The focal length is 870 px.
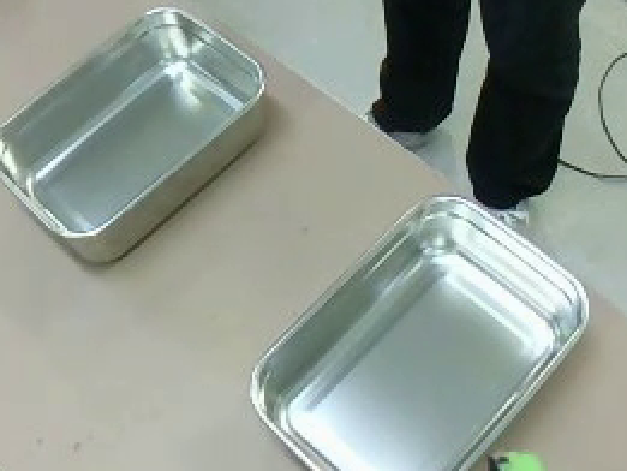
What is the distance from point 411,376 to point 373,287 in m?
0.061

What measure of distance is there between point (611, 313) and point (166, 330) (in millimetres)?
291

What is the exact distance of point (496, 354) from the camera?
0.534 m

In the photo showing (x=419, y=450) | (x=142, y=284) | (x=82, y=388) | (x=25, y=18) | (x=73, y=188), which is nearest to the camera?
(x=419, y=450)

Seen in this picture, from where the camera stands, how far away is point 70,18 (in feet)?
2.344

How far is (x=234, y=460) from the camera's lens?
515mm

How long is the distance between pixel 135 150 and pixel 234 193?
0.087 metres

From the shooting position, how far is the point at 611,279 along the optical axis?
4.941 ft

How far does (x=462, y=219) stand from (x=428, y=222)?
0.021 m

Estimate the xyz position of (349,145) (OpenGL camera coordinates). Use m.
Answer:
(0.026, 0.064, -0.622)

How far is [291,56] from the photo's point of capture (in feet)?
5.963

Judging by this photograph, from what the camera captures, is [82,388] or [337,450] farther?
[82,388]

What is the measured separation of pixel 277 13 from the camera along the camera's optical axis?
1887 mm

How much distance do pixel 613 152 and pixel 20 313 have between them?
1.340 metres

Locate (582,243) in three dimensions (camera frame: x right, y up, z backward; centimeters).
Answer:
(49.5, -1.4, -154.8)

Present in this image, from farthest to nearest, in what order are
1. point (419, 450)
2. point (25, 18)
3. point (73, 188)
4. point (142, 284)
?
point (25, 18)
point (73, 188)
point (142, 284)
point (419, 450)

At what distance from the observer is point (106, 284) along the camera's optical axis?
22.90 inches

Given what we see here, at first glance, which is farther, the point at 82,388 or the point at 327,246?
the point at 327,246

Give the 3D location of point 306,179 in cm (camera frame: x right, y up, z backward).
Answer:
(-0.5, 4.0, -61.1)

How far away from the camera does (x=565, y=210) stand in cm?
158.3

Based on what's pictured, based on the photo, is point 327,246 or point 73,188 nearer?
point 327,246

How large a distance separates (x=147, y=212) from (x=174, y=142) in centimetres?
8.5

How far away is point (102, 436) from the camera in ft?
1.732
